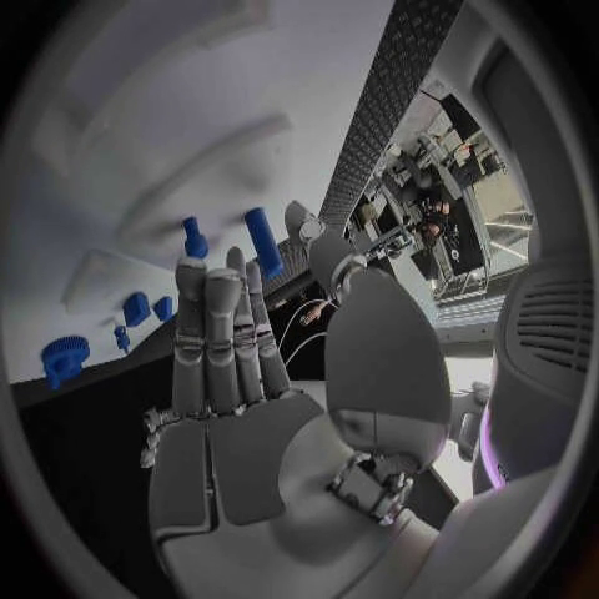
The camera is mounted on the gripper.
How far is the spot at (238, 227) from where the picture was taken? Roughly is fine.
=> 13 cm
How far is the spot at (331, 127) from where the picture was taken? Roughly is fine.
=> 8 cm
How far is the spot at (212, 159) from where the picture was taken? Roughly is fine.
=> 6 cm
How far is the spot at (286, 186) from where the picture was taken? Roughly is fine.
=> 12 cm
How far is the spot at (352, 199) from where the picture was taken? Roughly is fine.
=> 23 cm
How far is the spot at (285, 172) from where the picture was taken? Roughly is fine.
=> 10 cm
